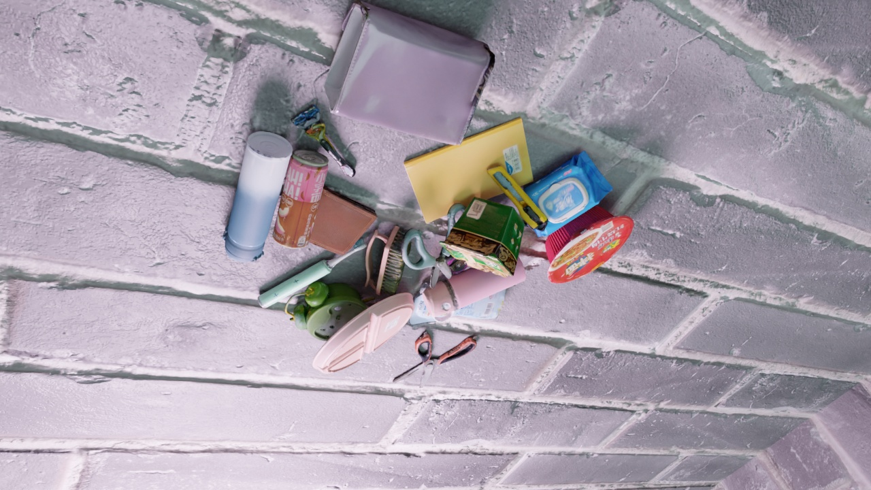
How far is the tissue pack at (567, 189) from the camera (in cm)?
110.5
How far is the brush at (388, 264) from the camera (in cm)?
112.7
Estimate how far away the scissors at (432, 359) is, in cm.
141.9
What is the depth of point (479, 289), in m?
1.18
